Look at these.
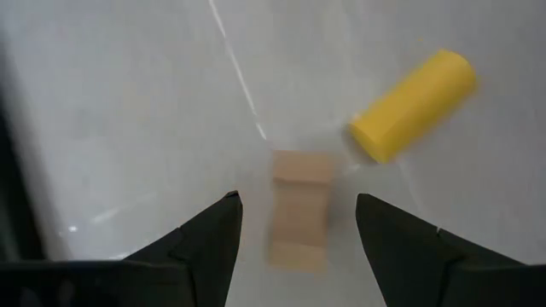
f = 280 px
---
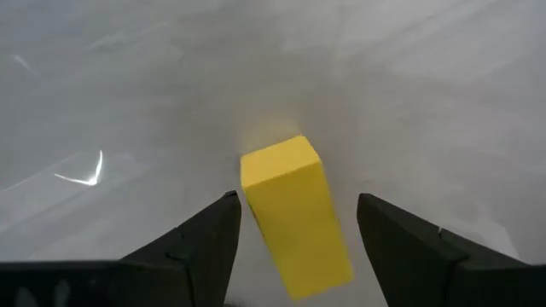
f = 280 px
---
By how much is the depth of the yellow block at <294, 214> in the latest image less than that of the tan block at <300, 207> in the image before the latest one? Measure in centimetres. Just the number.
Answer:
4.7
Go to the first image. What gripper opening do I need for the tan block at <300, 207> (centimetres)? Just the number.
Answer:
2.9
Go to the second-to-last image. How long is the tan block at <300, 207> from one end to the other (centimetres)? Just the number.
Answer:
6.2
